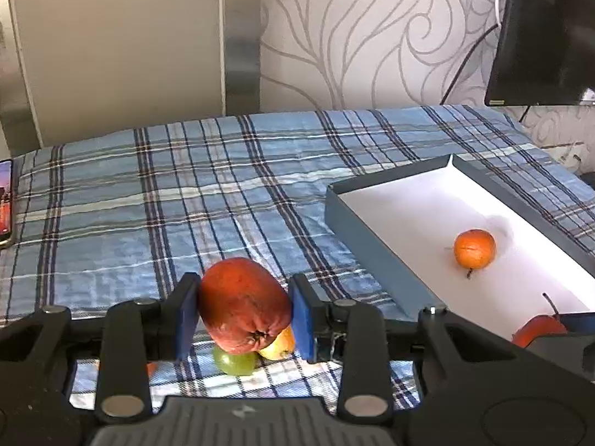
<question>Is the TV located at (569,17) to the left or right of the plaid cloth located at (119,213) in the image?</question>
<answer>Right.</answer>
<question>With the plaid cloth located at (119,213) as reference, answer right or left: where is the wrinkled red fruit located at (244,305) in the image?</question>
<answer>Right.</answer>
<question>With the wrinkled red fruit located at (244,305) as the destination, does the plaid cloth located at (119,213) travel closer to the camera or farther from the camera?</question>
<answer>Closer.</answer>
